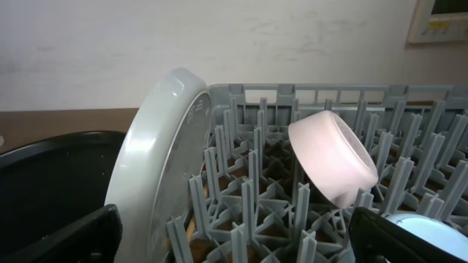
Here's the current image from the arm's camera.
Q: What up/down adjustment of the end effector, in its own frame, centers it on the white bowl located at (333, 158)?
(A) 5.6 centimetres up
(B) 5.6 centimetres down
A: (B) 5.6 centimetres down
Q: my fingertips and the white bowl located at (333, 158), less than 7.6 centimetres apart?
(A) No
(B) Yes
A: (A) No
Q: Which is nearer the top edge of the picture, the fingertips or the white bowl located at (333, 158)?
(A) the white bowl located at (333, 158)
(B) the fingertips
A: (A) the white bowl located at (333, 158)
